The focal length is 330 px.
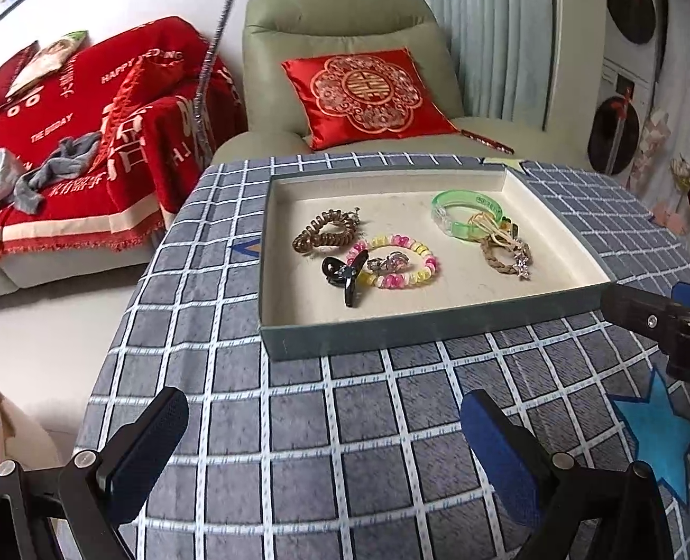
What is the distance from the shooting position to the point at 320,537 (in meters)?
0.12

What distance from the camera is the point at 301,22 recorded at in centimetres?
85.3

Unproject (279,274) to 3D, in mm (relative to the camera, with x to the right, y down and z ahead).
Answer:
(-52, -5, 259)

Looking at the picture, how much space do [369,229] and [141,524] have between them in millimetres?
297

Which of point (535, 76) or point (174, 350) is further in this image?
point (535, 76)

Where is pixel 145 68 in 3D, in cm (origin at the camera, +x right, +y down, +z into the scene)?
(-56.1, -63.1, 66.9)

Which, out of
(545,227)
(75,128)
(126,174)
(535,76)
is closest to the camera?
(545,227)

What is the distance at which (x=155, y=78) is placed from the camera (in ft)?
2.42

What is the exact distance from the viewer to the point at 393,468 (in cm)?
15.3

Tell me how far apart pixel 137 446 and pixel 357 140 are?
823 mm

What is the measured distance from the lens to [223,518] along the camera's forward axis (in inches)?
5.11

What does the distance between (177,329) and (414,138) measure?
75.6cm

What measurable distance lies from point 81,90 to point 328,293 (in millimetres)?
1610

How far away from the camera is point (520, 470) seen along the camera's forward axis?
0.06 meters

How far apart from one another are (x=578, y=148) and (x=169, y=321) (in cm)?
140.7

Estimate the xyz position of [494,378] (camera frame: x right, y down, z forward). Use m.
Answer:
(0.098, 0.063, 0.191)

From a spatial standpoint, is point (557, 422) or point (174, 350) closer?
point (557, 422)

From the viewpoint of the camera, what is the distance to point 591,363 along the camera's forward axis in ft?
0.63

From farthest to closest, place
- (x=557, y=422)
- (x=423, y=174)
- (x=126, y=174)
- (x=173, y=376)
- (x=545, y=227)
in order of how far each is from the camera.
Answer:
(x=126, y=174)
(x=423, y=174)
(x=545, y=227)
(x=173, y=376)
(x=557, y=422)

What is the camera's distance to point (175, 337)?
220 mm

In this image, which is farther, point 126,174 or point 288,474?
point 126,174

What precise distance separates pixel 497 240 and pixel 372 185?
151 mm

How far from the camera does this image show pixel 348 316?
0.23m
